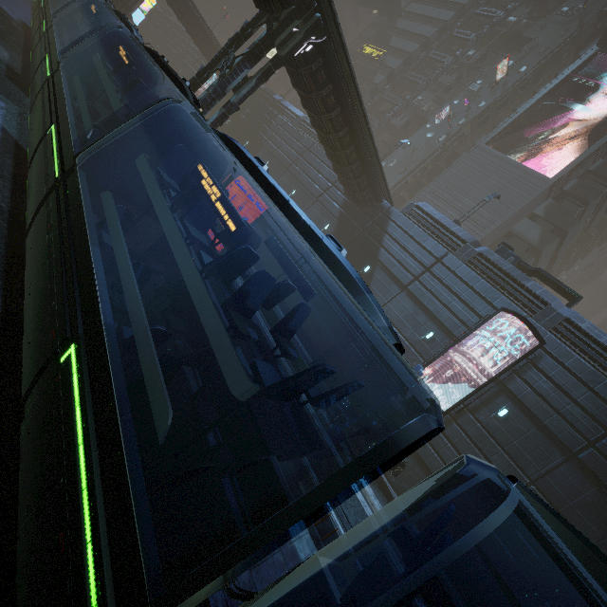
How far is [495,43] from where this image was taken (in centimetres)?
4231

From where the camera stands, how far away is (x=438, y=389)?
17.6 m

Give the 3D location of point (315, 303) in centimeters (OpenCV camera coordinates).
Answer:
(91, 4, 2334)

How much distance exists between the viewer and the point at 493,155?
33281mm

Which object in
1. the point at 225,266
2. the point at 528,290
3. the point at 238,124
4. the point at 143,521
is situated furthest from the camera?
the point at 238,124

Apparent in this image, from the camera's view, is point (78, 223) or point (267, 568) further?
point (267, 568)

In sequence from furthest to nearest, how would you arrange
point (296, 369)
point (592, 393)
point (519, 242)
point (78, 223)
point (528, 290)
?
1. point (519, 242)
2. point (528, 290)
3. point (592, 393)
4. point (78, 223)
5. point (296, 369)

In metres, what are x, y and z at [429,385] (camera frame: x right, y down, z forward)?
(7.42, 4.84, 17.92)

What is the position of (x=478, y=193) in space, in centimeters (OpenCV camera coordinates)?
(1872, -1172, 3247)

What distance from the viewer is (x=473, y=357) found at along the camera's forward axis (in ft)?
58.4

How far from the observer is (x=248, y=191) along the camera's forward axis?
105 feet

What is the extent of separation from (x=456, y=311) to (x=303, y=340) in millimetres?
10631

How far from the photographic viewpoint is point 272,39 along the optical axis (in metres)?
13.6

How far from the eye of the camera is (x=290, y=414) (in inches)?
170

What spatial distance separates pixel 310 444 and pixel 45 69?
1746cm

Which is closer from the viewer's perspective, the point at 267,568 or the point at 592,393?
the point at 267,568

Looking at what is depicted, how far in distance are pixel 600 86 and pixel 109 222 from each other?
225 ft

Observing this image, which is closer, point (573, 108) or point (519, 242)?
point (519, 242)

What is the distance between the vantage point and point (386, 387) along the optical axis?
19047 mm

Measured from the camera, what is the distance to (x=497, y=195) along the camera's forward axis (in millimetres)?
23531

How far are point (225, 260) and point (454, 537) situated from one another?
18572 mm

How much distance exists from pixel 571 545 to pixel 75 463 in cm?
467

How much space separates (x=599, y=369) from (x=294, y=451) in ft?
61.9
